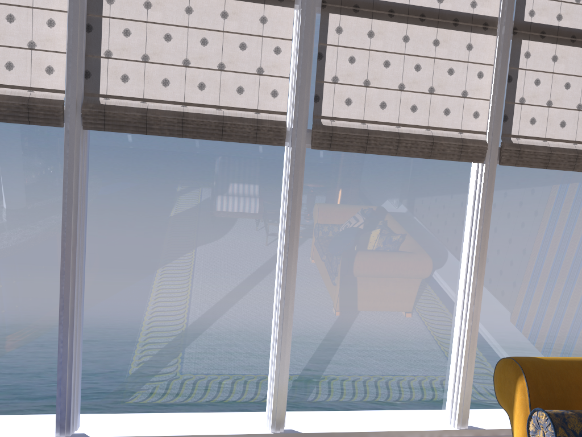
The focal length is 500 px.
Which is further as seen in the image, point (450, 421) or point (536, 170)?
point (536, 170)

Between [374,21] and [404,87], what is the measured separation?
1.69ft

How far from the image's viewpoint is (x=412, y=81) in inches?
146

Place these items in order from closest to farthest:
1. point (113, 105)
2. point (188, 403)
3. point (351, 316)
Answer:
point (113, 105), point (188, 403), point (351, 316)

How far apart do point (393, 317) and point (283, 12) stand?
24.0m

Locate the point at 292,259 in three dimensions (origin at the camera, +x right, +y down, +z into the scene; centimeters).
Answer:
(-7, 26, 365)

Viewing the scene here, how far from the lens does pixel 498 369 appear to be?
2.54 metres

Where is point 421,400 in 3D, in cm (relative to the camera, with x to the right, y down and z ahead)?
(615, 906, 2591)

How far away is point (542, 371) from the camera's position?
2373 mm

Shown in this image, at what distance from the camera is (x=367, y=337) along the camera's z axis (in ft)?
85.0

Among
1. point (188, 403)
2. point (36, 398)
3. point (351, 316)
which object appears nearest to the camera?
point (36, 398)

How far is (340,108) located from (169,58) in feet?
4.01

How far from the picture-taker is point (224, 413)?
707cm

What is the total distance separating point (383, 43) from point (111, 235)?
22.0m

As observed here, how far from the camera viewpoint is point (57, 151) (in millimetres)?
23445

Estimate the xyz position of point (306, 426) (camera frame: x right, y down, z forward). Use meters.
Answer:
(0.07, 3.23, 8.05)

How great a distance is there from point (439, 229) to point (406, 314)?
4.86m

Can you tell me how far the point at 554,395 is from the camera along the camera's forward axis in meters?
2.31

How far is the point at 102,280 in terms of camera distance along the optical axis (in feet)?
75.1

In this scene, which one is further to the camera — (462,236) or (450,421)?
(462,236)

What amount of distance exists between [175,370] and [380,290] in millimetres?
10877

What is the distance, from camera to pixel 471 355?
13.1ft

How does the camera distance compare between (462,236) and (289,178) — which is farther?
(462,236)
